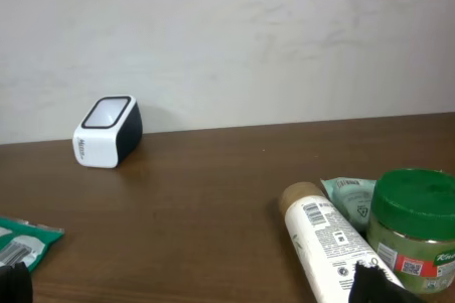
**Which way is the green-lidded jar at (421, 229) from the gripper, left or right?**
Right

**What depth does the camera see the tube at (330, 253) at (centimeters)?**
25.3 cm

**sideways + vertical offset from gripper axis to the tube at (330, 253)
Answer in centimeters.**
11.6 cm to the right / 9.5 cm down

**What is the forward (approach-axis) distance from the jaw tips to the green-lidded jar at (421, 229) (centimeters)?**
12.2 cm

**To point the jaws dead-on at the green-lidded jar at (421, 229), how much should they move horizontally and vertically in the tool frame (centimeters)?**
17.2 cm to the right / 6.6 cm down

